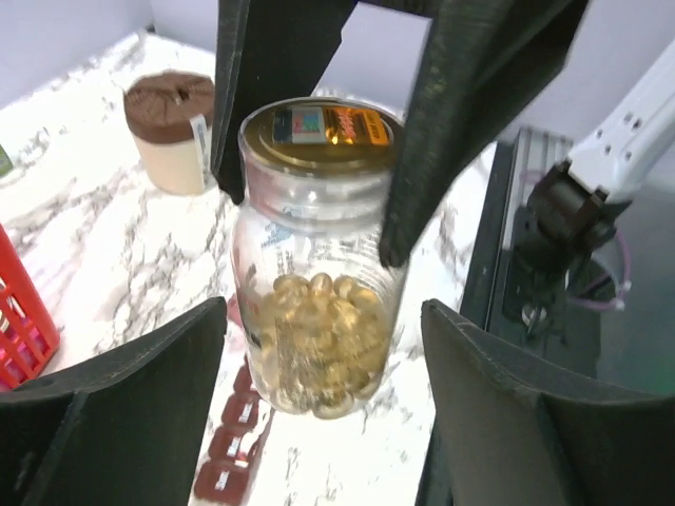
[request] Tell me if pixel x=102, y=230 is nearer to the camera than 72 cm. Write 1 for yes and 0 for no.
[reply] 1
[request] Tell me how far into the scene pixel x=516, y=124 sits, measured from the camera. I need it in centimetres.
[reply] approx. 72.1 cm
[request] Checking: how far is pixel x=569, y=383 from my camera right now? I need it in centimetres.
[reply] approx. 7.5 cm
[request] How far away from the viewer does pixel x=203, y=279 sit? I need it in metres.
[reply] approx. 0.465 m
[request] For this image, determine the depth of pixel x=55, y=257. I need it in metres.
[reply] approx. 0.460 m
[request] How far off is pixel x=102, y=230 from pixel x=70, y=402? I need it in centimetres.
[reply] approx. 49.1 cm
